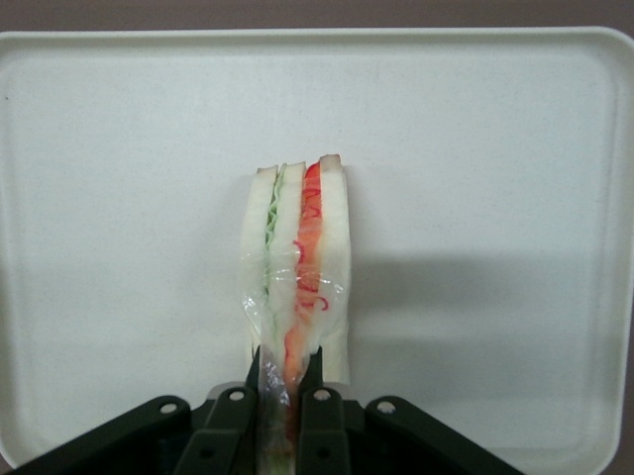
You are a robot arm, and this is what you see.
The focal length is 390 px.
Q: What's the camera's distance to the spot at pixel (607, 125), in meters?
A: Around 0.216 m.
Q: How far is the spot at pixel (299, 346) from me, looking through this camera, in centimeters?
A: 13.4 cm, roughly.
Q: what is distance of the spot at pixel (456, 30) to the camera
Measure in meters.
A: Maybe 0.210 m.
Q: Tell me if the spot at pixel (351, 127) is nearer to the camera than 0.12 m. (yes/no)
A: no
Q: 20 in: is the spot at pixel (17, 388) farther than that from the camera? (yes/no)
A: no
